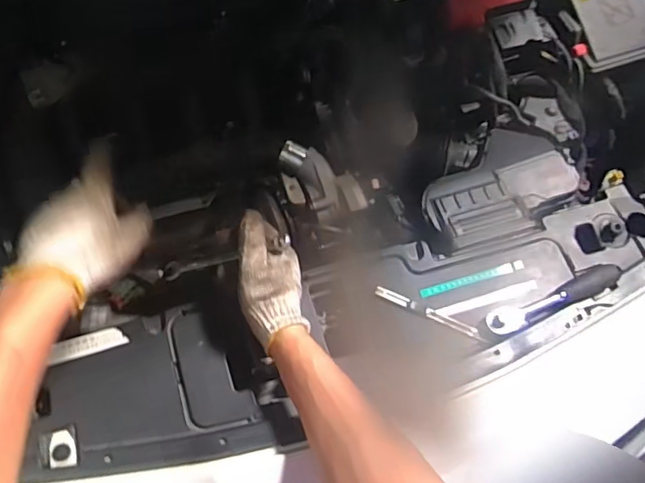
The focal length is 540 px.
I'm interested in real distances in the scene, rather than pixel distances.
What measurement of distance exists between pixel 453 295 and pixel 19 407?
1.574 ft

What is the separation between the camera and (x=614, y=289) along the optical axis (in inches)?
25.89

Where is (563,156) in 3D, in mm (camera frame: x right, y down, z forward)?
(342, -120, 770)

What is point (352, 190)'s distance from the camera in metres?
0.750

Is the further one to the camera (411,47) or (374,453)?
(411,47)

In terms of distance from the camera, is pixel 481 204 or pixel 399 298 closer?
pixel 399 298

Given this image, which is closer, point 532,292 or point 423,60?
point 532,292

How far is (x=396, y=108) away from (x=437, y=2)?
0.643 ft

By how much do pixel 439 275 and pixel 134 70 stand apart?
0.520m

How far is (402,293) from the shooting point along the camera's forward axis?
670 millimetres

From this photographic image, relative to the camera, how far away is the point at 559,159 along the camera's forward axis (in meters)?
0.762

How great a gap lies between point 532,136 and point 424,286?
279mm

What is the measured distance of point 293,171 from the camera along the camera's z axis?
2.487 feet

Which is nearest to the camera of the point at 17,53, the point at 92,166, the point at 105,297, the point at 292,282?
the point at 92,166

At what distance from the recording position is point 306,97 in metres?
0.815

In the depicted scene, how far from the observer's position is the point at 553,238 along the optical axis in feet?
2.298

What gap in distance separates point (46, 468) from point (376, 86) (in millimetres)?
644

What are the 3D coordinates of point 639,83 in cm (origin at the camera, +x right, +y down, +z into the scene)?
(48.4, -24.1, 83.1)

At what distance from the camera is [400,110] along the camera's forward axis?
78.0cm

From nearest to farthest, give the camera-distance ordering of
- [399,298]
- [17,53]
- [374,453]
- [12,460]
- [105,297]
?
1. [12,460]
2. [374,453]
3. [399,298]
4. [17,53]
5. [105,297]

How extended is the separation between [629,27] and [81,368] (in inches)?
35.62

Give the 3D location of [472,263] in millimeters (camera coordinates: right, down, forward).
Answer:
(191, 28, 691)

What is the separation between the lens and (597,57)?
0.825 meters
